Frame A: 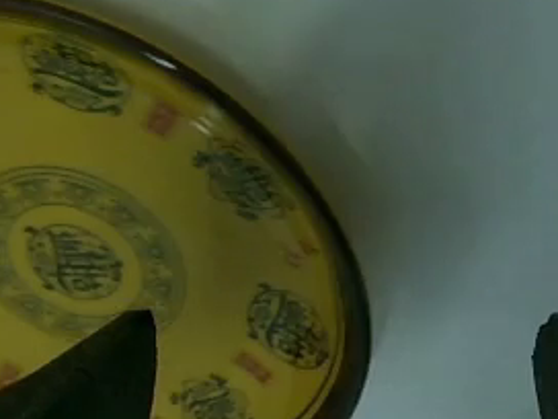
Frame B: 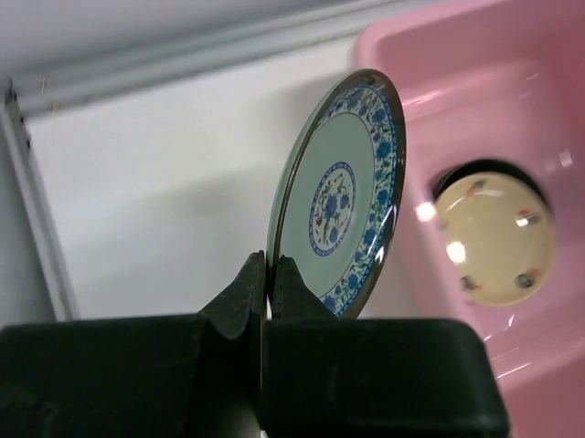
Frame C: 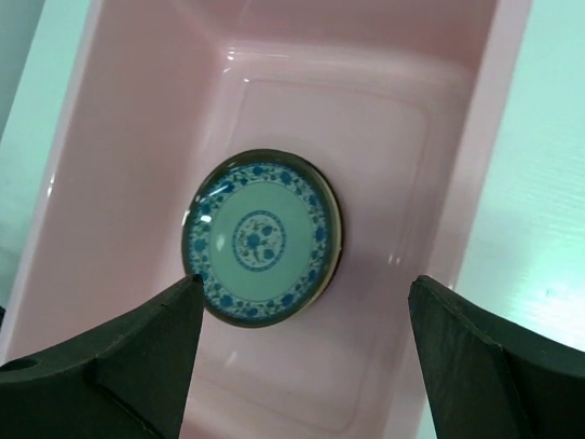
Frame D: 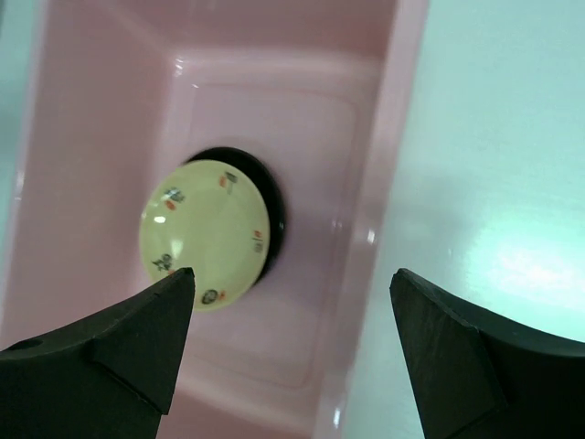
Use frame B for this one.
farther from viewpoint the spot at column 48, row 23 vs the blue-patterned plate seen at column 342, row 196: the spot at column 48, row 23
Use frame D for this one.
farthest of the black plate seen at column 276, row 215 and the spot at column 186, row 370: the spot at column 186, row 370
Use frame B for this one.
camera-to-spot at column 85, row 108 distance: 40.9 cm
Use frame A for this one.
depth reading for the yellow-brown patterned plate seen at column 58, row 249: 19.3 cm
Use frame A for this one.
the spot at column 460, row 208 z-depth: 16.9 cm
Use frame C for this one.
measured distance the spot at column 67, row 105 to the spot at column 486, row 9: 30.5 cm
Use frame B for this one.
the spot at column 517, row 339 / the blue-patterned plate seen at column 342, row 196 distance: 38.0 cm
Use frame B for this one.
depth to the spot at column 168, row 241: 40.6 cm
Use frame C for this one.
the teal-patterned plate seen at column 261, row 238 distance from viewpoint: 37.2 cm
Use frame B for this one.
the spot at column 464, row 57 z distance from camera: 39.6 cm
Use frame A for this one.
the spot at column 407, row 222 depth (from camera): 17.4 cm
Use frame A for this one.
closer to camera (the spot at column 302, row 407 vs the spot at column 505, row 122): the spot at column 505, row 122
